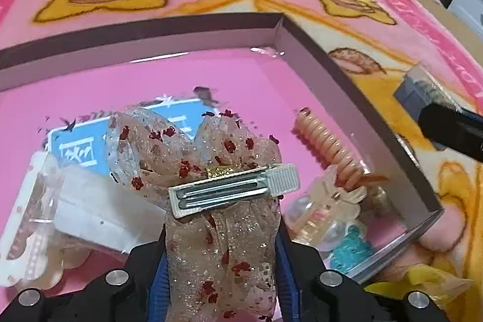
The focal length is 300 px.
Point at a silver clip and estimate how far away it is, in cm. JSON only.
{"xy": [234, 189], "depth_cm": 10.1}
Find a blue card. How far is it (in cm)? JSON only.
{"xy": [89, 143], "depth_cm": 18.2}
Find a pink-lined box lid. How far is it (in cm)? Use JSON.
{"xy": [123, 36], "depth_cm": 22.3}
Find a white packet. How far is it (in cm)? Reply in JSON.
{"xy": [99, 211], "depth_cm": 12.4}
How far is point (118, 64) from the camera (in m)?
0.23
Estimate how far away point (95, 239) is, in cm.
11.6
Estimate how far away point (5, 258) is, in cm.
10.5
